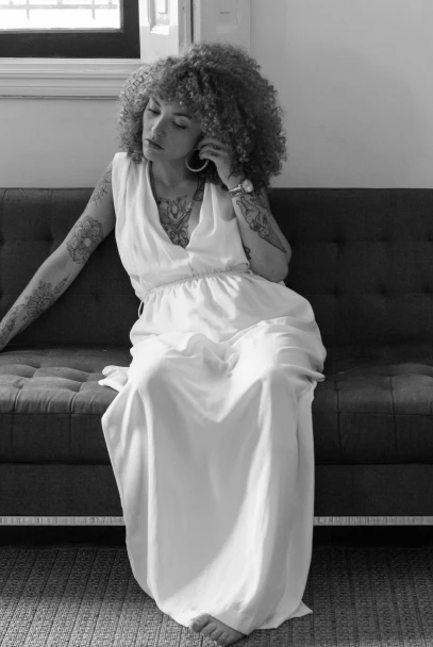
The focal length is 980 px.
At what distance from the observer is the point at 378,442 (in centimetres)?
226

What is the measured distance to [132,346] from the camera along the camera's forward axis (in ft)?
9.46

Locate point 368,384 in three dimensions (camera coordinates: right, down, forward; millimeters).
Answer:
(372, 150, 2406)

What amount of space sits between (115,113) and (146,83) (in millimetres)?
522

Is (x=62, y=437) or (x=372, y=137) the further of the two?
(x=372, y=137)

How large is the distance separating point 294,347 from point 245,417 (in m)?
0.30

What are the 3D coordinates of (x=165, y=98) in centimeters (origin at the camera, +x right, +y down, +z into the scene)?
(-14, -61, 266)

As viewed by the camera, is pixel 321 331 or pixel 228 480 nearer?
pixel 228 480

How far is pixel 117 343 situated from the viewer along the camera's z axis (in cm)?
290

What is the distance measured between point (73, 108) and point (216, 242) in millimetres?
870

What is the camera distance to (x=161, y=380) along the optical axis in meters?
2.21

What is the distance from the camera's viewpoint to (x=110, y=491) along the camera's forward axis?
230 centimetres

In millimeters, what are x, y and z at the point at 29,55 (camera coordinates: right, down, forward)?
(-646, -923, 3378)

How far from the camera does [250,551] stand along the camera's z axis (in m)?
2.13

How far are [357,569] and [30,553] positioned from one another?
840 millimetres

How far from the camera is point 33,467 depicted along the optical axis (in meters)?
2.31

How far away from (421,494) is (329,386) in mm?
331

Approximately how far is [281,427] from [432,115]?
1.46 m

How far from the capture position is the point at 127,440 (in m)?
2.23

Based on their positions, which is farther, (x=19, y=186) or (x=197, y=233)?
(x=19, y=186)

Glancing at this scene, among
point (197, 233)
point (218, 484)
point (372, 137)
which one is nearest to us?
point (218, 484)

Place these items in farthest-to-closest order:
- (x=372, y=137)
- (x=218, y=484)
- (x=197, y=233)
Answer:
1. (x=372, y=137)
2. (x=197, y=233)
3. (x=218, y=484)

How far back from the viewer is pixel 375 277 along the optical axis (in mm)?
2887
